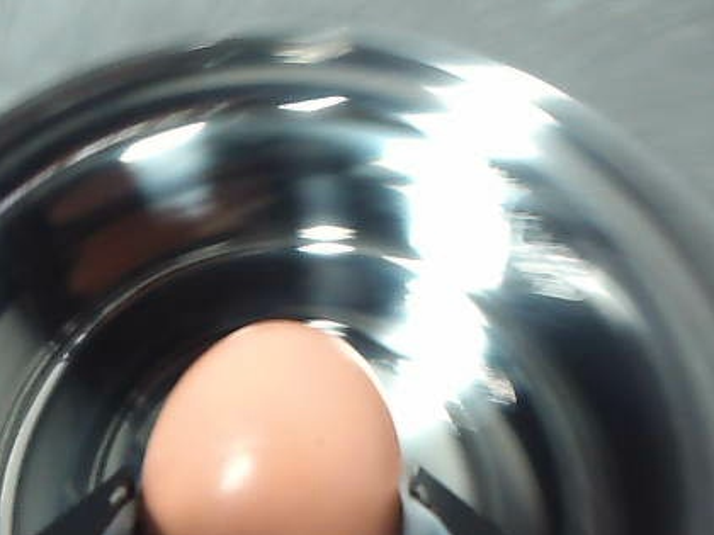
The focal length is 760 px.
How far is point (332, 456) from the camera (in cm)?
10.9
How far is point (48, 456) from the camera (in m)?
0.262
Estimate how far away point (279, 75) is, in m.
0.214
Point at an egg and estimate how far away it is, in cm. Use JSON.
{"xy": [269, 508], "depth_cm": 10.4}
